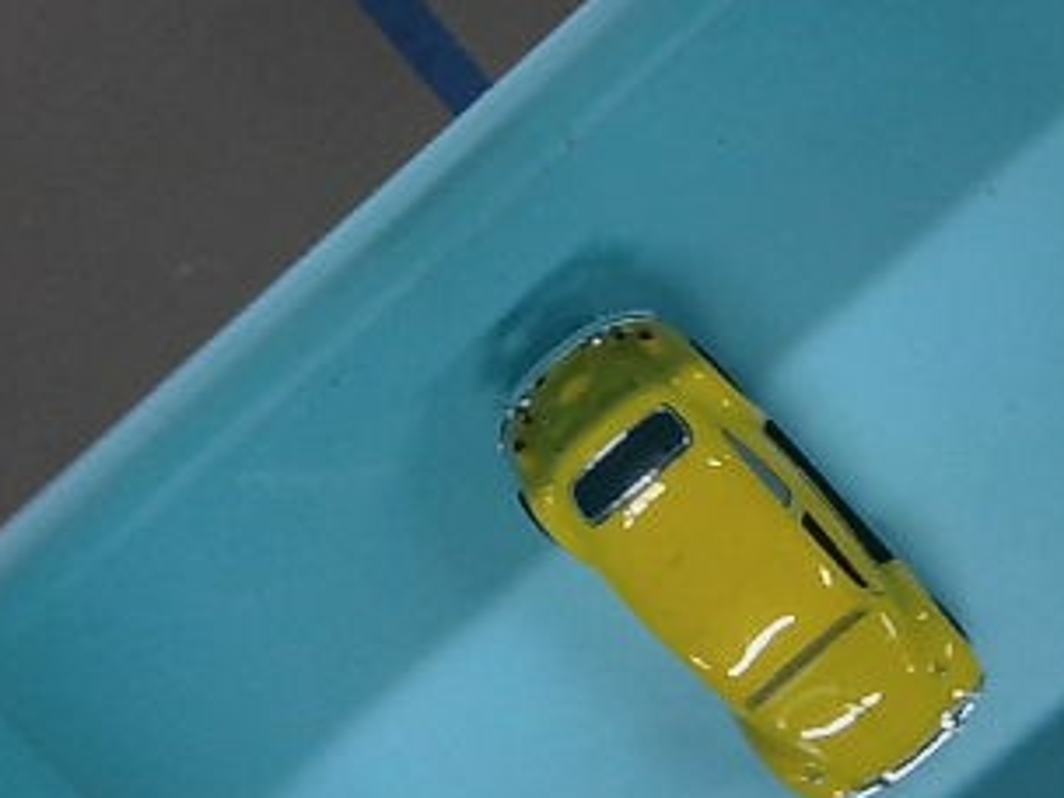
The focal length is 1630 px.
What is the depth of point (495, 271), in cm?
32.5
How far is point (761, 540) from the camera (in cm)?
30.3
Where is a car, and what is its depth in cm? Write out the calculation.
Location: (659, 477)
Edges: (544, 358), (926, 758)
Apparent size = √((926 − 544)² + (758 − 358)²) = 553 px
True size ≈ 10.9 cm
Depth = focal length × true size / apparent size = 1630 × 10.9 / 553 = 32.1 cm
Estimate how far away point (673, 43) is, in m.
0.32
